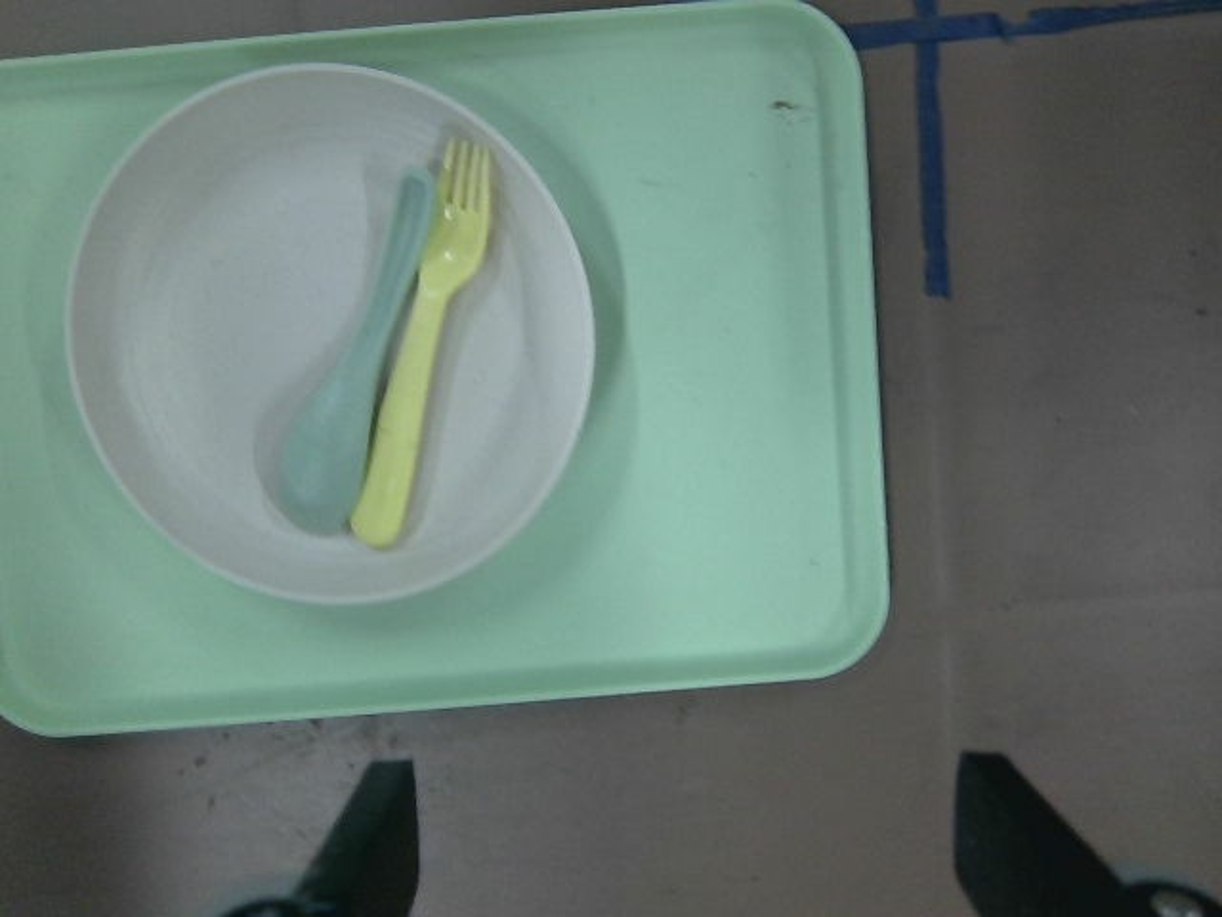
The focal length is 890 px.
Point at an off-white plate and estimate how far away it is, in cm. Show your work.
Location: (226, 258)
Edge pixels: (139, 141), (522, 525)
Span in the image = √((522 − 139)² + (525 − 141)²) = 542 px
Real span ≈ 20.1 cm
Distance from the camera = focal length × real span / span in the image = 890 × 20.1 / 542 = 33.0 cm
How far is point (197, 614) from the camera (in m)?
0.367
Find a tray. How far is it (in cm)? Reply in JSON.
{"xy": [707, 549], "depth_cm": 37.0}
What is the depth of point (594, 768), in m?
0.379
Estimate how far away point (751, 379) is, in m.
0.363
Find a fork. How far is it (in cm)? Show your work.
Location: (455, 247)
Edge pixels: (376, 547), (479, 146)
Span in the image = √((479 − 376)² + (547 − 146)²) = 414 px
Real span ≈ 16.3 cm
Distance from the camera = focal length × real span / span in the image = 890 × 16.3 / 414 = 35.0 cm
